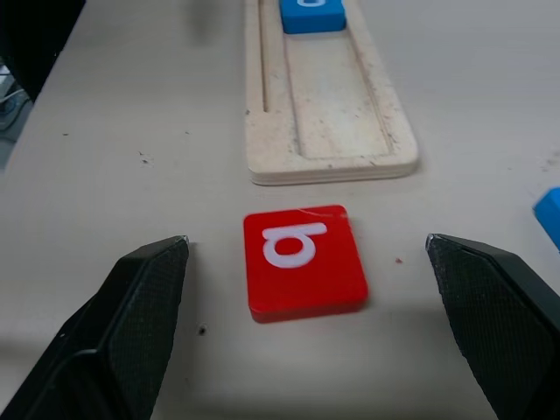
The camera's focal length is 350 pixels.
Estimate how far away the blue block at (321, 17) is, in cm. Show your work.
Actual size ≈ 3.1 cm
Edges: (282, 17), (345, 17)
Apparent size = 345 - 282 = 63 px
Distance from the camera = focal length * actual size / apparent size = 350 * 3.1 / 63 = 17.2 cm
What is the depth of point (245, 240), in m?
0.098
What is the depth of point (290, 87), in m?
0.146
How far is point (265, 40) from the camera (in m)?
0.167
